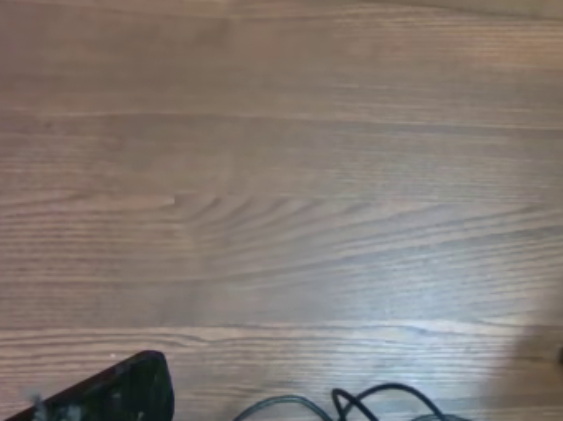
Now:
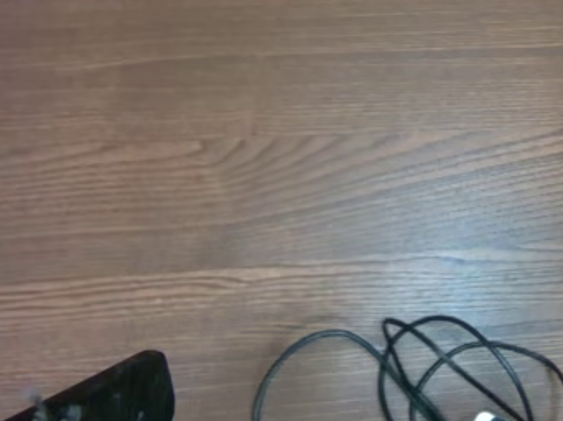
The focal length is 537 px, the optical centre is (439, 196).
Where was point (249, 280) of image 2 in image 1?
[210, 339]
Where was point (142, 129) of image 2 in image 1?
[117, 179]
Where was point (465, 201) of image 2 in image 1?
[431, 272]
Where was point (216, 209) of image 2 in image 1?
[183, 265]
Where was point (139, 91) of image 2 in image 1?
[118, 142]
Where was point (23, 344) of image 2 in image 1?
out of view
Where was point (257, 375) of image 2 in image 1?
out of view
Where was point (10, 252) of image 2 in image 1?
out of view
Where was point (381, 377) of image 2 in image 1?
out of view
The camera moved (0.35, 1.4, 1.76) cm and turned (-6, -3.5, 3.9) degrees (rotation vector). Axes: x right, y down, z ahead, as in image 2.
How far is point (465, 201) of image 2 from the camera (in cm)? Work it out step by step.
Match in image 1: (431, 272)
Lens distortion: small
With the camera's turn undone = (431, 272) rotated by (6, 3.5, -3.9) degrees = (467, 215)
Shift in y = 215 − 201 = 14 px
Pixels from centre = 215 − 196 = 19 px
Depth = (focal length × move down − pixels from centre × move ahead) ÷ shift = (537 × 1.4 − 19 × 1.76) ÷ 14 = (751.8 − 33.44) ÷ 14 = 718.36 ÷ 14 = 51.3 cm
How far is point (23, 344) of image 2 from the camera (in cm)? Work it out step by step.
Match in image 1: out of view, so can't triangulate
Estimated depth ≈ 43.8 cm
